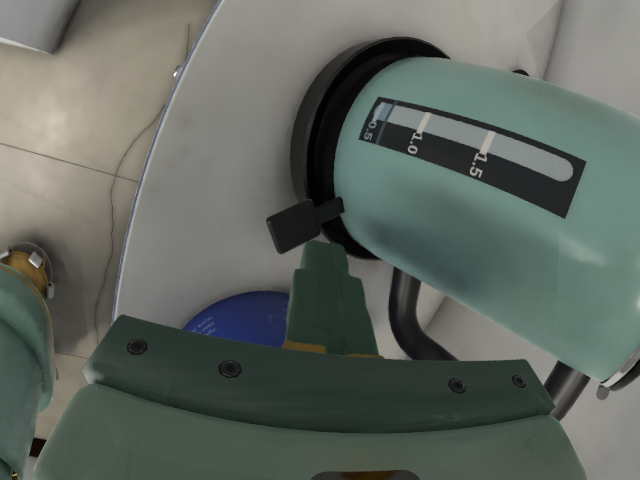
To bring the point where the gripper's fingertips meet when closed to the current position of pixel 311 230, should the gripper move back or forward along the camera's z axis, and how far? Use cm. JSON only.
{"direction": "forward", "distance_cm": 2.9}

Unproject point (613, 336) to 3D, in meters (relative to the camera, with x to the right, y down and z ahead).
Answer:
(0.103, 0.034, 0.067)

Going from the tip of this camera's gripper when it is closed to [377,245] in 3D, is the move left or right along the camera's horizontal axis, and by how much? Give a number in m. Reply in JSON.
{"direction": "right", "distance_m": 0.034}

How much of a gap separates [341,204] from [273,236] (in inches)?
1.81

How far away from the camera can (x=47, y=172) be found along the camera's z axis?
52.6 cm

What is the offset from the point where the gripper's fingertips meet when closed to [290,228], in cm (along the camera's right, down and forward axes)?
(-1.8, -1.6, 2.2)

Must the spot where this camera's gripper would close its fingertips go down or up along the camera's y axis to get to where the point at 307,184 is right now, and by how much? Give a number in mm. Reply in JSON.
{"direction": "up", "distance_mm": 44}

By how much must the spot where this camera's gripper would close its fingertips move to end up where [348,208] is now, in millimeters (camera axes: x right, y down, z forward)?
(16, -29, 30)

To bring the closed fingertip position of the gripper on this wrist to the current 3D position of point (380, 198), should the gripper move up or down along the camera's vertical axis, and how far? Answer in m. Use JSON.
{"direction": "up", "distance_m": 0.031}

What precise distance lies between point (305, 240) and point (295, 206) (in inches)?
0.91

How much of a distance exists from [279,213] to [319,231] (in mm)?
29

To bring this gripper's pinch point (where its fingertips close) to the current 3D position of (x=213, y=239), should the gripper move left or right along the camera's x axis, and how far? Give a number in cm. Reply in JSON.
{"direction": "left", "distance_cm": 7.3}

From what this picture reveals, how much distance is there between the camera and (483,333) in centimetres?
33.2

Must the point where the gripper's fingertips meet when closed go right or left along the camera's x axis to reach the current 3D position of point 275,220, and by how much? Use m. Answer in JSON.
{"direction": "left", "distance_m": 0.026}

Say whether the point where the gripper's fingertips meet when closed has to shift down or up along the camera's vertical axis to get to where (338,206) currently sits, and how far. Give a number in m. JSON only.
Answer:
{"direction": "up", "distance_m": 0.030}

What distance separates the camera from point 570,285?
8.0 centimetres

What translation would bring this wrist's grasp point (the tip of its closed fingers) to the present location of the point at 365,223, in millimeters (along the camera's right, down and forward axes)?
(25, -19, 22)

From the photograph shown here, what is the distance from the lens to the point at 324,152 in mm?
187

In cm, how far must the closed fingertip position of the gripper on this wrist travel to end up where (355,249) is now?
8.8

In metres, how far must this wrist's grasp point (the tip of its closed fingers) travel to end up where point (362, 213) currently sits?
0.04
